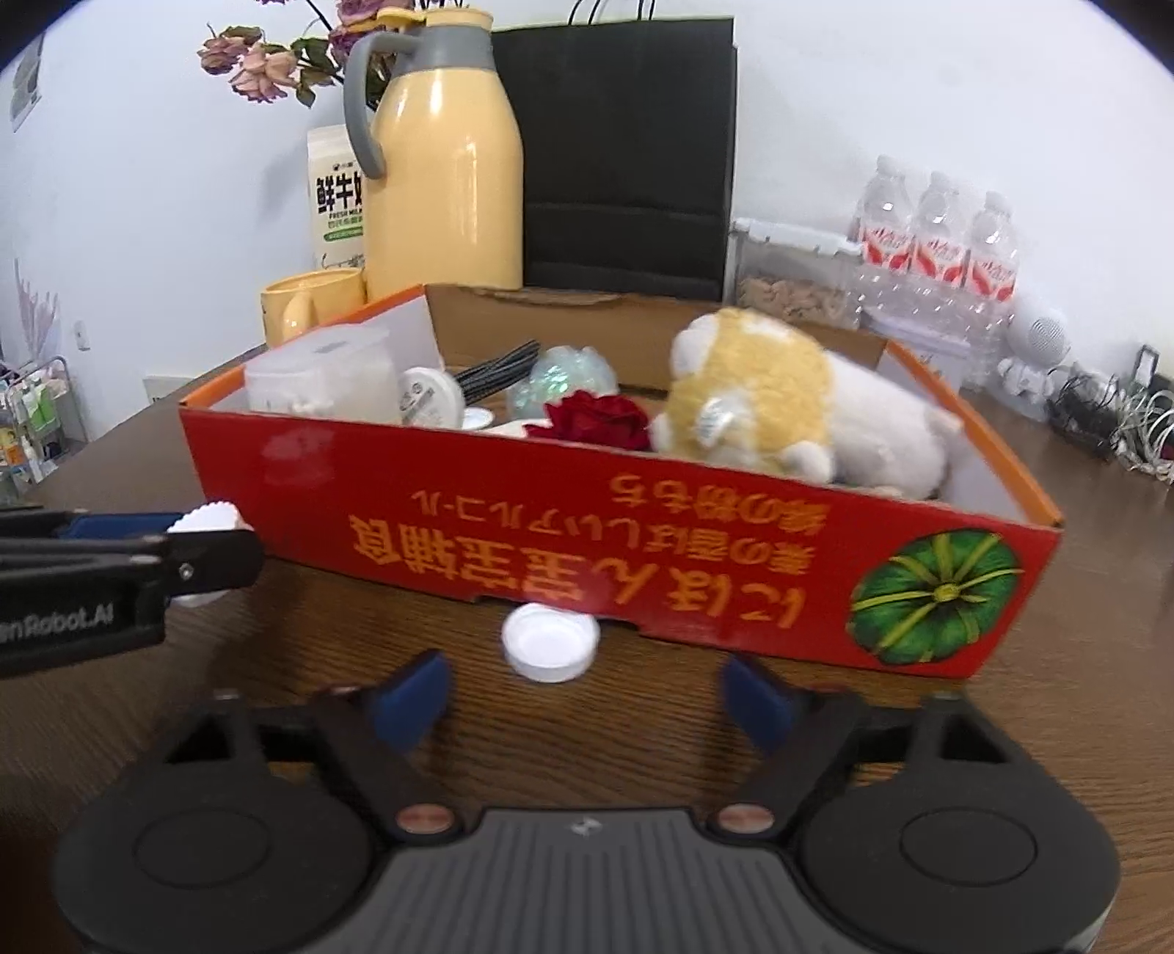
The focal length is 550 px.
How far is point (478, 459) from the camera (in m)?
0.152
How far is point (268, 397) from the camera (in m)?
0.168
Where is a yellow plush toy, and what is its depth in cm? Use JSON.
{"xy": [748, 390], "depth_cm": 14.4}
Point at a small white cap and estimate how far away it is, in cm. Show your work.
Position in the image: (550, 643)
Opposite edges: (501, 635), (595, 655)
Span in pixels = √((595 - 501)² + (655 - 635)²) = 96 px
True span ≈ 3.1 cm
Distance = focal length × true span / span in pixels = 550 × 3.1 / 96 = 17.8 cm
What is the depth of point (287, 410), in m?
0.168
